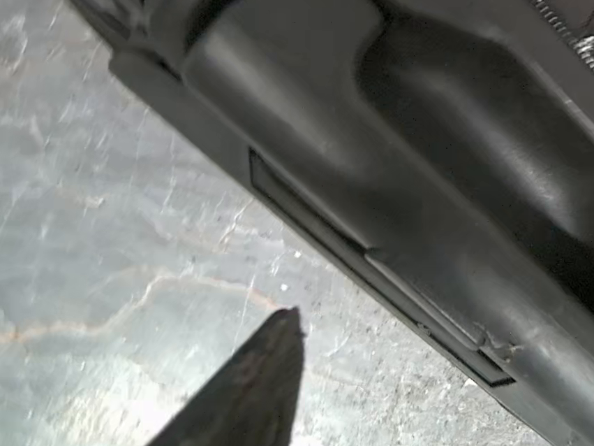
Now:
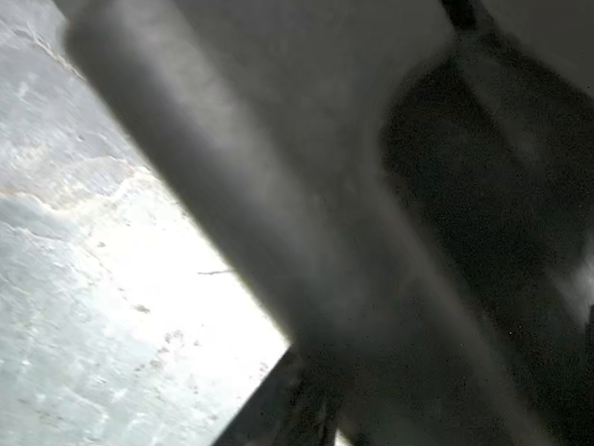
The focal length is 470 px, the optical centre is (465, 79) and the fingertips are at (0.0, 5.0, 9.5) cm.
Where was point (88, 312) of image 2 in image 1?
[138, 416]
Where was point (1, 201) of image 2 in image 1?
[41, 336]
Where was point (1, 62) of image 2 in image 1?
[20, 212]
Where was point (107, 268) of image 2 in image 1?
[146, 369]
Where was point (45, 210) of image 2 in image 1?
[81, 333]
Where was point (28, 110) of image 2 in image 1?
[52, 247]
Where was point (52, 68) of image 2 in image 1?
[66, 205]
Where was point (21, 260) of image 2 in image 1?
[67, 386]
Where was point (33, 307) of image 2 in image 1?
[86, 428]
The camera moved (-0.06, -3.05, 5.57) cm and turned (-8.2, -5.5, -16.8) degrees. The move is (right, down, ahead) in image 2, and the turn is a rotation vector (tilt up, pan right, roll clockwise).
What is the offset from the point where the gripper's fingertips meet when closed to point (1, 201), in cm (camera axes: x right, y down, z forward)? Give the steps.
In image 1: (41, 336)
Lens distortion: small
Without the rotation = (41, 336) rotated by (8.2, 5.5, 16.8) degrees = (93, 131)
Parallax in x = 93 - 1 = 92 px
Pixels from centre = 93 - 465 = -372 px
Depth = (focal length × move right - pixels from centre × move ahead) / parallax = (470 × (-0.06) - (-372) × 5.57) / 92 = (-28.2 - (-2072.04)) / 92 = 2043.84 / 92 = 22.2 cm
Right of the camera ≈ -22.0 cm
Down from the camera ≈ 5.5 cm
Offset = (right, down, depth) - fingertips = (-22.0, 5.5, 22.2) - (0.0, 5.0, 9.5) = (-22.0, 0.5, 12.7) cm
Would the fingertips close on that exact spot? no
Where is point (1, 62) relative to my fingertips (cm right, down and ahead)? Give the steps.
In image 1: (20, 212)
Lens distortion: small
Without the rotation = (20, 212) rotated by (8.2, 5.5, 16.8) degrees = (94, 20)
Parallax in x = 94 - 1 = 93 px
Pixels from centre = 94 - 465 = -371 px
Depth = (focal length × move right - pixels from centre × move ahead) / parallax = (470 × (-0.06) - (-371) × 5.57) / 93 = (-28.2 - (-2066.47)) / 93 = 2038.27 / 93 = 21.9 cm
Right of the camera = (x - centre x) × depth / focal length = (1 - 465) × 21.9 / 470 = -21.6 cm
Down from the camera = (y - centre y) × depth / focal length = (62 - 79) × 21.9 / 470 = -0.8 cm
Offset = (right, down, depth) - fingertips = (-21.6, -0.8, 21.9) - (0.0, 5.0, 9.5) = (-21.6, -5.8, 12.4) cm
Would the fingertips close on that exact spot? no
